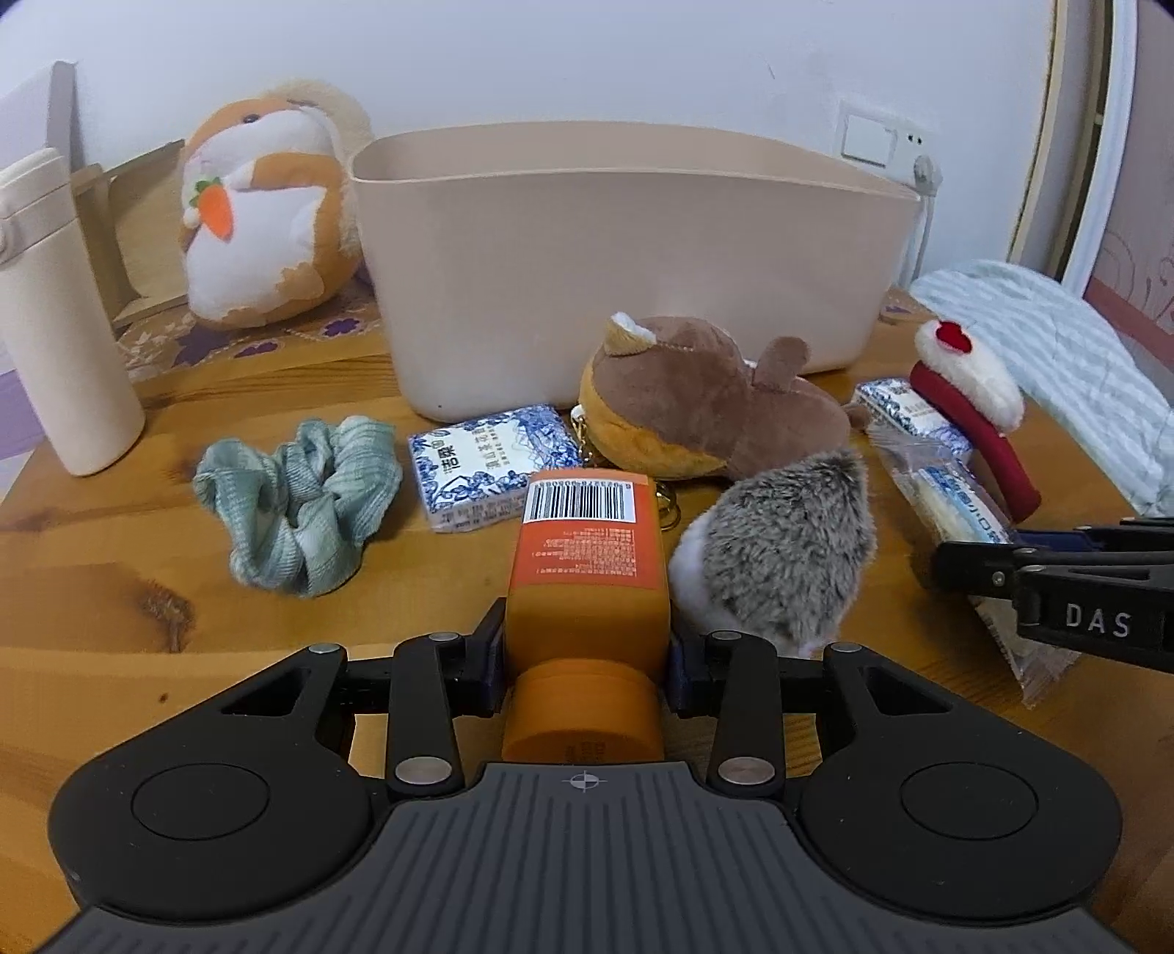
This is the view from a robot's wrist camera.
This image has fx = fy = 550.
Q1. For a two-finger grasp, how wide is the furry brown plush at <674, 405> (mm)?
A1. 52 mm

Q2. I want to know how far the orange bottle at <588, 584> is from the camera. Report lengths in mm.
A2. 116 mm

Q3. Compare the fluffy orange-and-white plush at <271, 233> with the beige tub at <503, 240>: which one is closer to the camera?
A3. The beige tub

